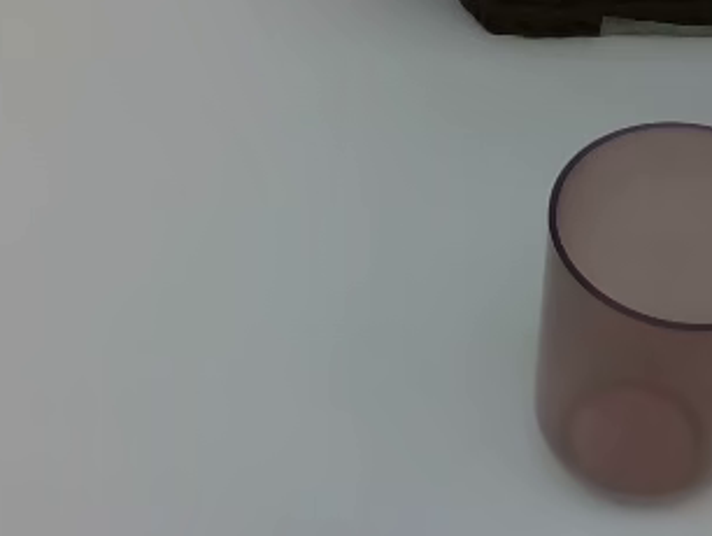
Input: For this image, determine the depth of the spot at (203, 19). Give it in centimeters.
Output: 54.3 cm
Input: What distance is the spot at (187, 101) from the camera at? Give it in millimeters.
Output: 514 mm
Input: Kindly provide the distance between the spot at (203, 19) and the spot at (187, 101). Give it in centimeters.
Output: 4.5 cm
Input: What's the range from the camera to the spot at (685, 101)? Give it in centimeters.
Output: 50.7 cm
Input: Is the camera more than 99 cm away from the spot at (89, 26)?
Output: No
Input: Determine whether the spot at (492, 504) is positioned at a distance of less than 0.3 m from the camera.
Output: No
